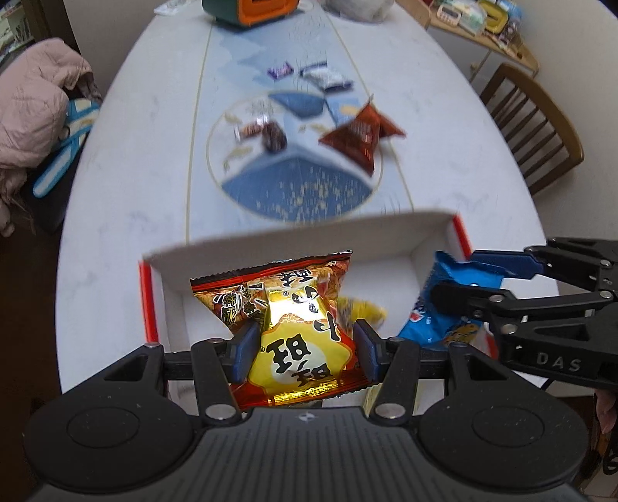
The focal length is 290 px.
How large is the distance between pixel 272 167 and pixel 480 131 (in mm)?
435

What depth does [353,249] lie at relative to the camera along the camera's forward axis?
285mm

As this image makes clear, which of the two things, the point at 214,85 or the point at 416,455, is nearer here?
the point at 416,455

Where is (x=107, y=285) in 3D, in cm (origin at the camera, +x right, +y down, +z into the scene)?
(-23.4, 3.2, 28.4)

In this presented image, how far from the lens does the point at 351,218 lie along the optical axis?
0.227 metres

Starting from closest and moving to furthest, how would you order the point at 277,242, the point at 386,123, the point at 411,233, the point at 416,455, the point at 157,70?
the point at 416,455, the point at 277,242, the point at 411,233, the point at 386,123, the point at 157,70

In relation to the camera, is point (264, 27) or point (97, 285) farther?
point (264, 27)

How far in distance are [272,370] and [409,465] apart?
0.310 ft

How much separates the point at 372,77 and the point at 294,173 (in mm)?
300

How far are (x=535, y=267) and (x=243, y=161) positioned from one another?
1.133 feet

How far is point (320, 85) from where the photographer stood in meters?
0.427

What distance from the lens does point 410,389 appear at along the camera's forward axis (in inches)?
2.67

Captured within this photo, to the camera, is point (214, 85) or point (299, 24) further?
point (299, 24)

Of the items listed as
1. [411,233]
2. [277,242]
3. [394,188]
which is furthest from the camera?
[394,188]

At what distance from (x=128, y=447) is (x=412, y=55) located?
78.2 cm

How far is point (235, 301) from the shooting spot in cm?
15.3

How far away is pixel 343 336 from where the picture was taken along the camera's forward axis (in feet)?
0.456

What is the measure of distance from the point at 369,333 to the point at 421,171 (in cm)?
36.0

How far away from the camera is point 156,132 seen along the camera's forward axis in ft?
1.190

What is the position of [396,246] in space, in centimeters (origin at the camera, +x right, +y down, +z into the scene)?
(10.0, -1.2, 30.8)

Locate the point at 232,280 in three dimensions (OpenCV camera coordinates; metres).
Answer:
(-0.040, 0.013, 0.157)

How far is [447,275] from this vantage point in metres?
0.159

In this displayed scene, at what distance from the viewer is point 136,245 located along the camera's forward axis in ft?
1.001
